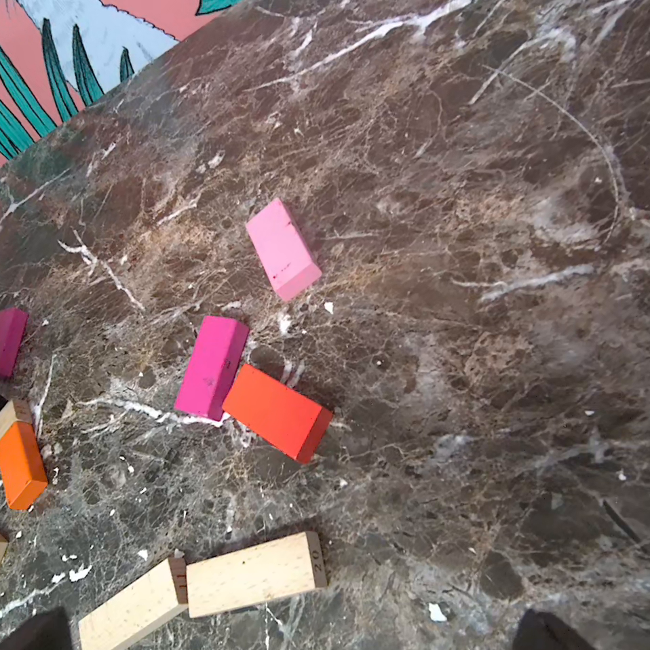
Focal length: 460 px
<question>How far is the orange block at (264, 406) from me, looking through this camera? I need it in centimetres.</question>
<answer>25.5 cm</answer>
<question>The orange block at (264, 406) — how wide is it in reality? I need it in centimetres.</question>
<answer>2.9 cm</answer>
